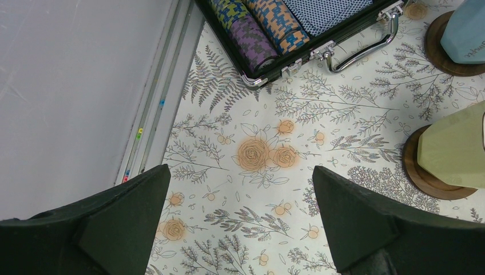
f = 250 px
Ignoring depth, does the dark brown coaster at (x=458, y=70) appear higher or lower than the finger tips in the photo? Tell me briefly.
In the photo, the dark brown coaster at (x=458, y=70) appears higher than the finger tips.
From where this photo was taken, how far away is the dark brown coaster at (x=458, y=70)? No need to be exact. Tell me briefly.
Somewhere near 0.30 m.
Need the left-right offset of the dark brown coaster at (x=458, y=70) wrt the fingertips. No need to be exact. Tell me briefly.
Just about 0.27 m to the right.
